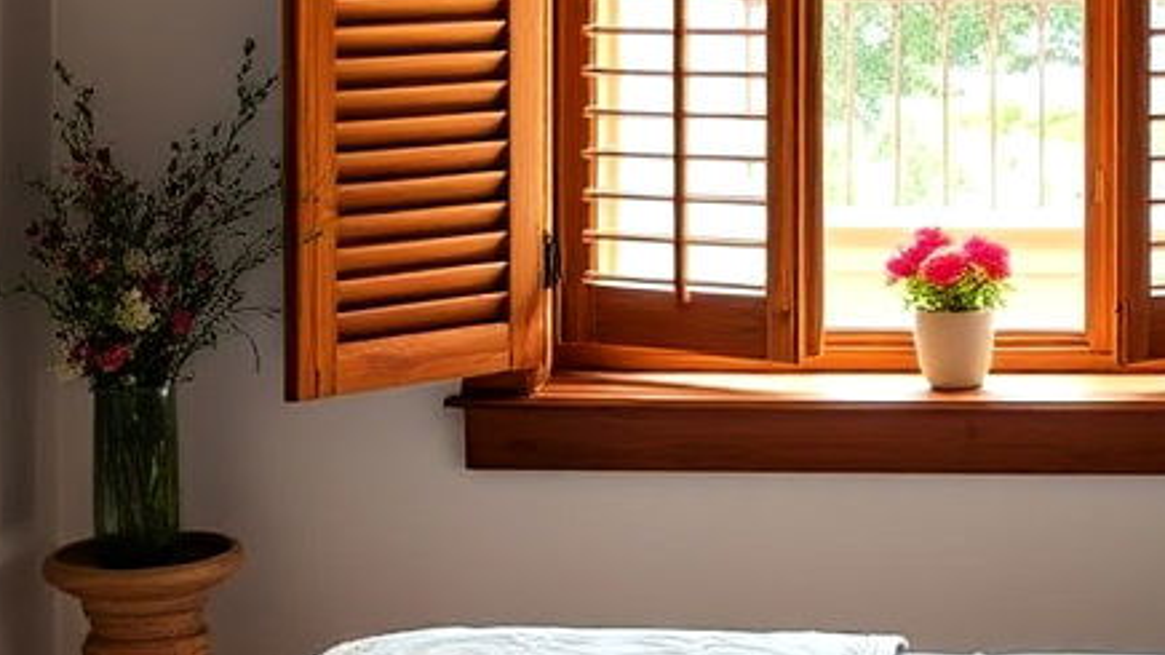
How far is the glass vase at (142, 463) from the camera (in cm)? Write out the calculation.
Endpoints: (135, 382), (137, 564)
Real span ≈ 28.2 cm
Span in pixels = √((137 − 135)² + (564 − 382)²) = 182 px
Focal length ≈ 2580 px
Distance = focal length × real span / span in pixels = 2580 × 28.2 / 182 = 399.8 cm
